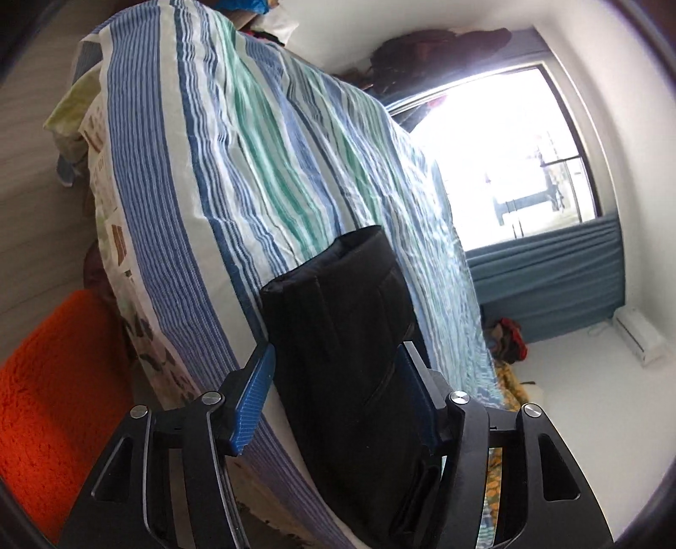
[request] Could you estimate how far the black pants @ 350,362 is from the camera (cm)?
[reply] 15.4 cm
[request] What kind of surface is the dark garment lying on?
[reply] It is lying on a bed covered with a striped sheet.
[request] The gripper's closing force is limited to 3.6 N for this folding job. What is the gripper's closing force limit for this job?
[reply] The closing force is limited to 3.6 N.
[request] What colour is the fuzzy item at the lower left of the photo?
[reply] The fuzzy item is bright orange-red.
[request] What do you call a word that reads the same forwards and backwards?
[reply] It is called a palindrome.
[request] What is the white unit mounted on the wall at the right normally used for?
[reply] It looks like an air conditioner, which is normally used to cool a room.
